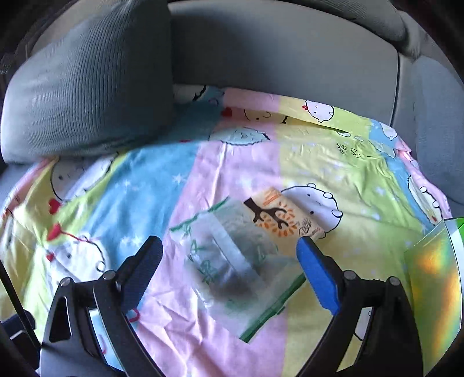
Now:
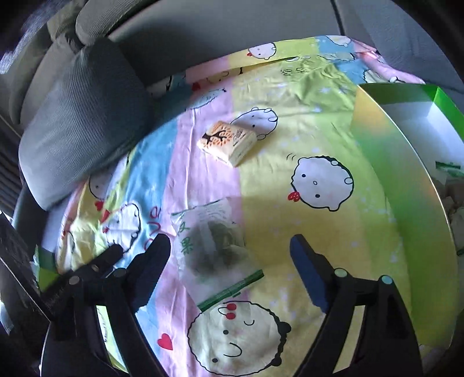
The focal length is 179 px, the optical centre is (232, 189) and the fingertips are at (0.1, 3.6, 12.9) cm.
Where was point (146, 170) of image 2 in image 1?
[131, 199]
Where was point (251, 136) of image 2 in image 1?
[319, 235]
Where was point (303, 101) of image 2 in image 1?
[363, 198]
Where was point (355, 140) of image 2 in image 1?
[403, 263]
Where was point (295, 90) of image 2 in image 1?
[355, 180]
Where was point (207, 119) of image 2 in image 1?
[243, 167]
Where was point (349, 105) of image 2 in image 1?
[400, 218]
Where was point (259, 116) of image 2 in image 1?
[317, 200]
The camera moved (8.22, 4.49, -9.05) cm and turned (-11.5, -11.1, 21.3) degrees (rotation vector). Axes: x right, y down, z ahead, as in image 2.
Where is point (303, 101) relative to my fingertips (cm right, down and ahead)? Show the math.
In image 1: (363, 198)
Lens distortion: too large to triangulate
Depth by eye ≈ 23.6 cm
Right of the camera ≈ 11.0 cm
Down from the camera ≈ -13.6 cm
From the fingertips = (right, down, depth) - fingertips = (11.0, -13.6, 23.6) - (0.1, 3.6, 12.9) = (10.9, -17.2, 10.7) cm
Between the fingers? no
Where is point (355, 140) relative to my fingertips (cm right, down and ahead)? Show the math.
In image 1: (403, 263)
Lens distortion: too large to triangulate
Depth by eye ≈ 17.3 cm
Right of the camera ≈ 14.9 cm
Down from the camera ≈ -5.9 cm
From the fingertips = (right, down, depth) - fingertips = (14.9, -5.9, 17.3) - (0.1, 3.6, 12.9) = (14.8, -9.5, 4.4) cm
Between the fingers? no
